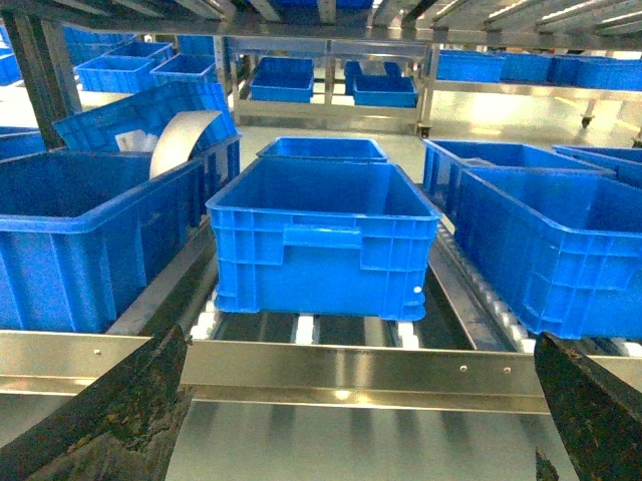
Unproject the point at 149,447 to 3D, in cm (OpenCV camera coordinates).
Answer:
(-3.4, 3.9, 7.7)

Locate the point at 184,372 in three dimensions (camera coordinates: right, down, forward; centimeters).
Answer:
(-3.2, 2.8, 8.9)

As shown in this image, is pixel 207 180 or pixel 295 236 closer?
pixel 295 236

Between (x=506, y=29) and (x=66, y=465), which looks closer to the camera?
(x=66, y=465)

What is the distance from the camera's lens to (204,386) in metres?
0.533

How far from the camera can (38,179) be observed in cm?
84.8

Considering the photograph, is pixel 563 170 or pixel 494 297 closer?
pixel 494 297

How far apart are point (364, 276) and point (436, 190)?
0.717 metres

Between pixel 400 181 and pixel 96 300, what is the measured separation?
56.5cm

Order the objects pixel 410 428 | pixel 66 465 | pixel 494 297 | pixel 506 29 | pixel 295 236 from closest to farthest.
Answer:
pixel 66 465, pixel 295 236, pixel 494 297, pixel 410 428, pixel 506 29

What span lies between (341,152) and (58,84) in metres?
0.825

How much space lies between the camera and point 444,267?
2.455 feet

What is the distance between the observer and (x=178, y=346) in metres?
0.088

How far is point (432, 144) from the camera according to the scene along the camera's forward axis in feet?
4.050

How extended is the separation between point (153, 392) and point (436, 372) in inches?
19.14

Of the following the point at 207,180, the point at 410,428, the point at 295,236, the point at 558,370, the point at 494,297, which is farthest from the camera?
the point at 207,180

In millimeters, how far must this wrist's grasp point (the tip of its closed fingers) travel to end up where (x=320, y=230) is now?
430

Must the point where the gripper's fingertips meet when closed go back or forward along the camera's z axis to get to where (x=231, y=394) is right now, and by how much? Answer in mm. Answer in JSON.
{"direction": "forward", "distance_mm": 433}

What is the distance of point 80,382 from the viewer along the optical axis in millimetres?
536

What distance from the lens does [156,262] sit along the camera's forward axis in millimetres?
690

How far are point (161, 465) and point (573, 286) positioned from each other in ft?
1.894

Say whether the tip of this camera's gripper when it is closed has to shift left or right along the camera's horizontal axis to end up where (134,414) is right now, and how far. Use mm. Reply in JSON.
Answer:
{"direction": "left", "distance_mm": 45}

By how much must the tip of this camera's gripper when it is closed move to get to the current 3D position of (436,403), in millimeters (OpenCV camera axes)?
(137, 185, 435)

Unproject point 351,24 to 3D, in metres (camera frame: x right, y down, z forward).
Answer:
(0.066, -0.635, 1.130)

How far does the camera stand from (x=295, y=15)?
111.3 centimetres

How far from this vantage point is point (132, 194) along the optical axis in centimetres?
57.2

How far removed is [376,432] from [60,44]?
124.9 cm
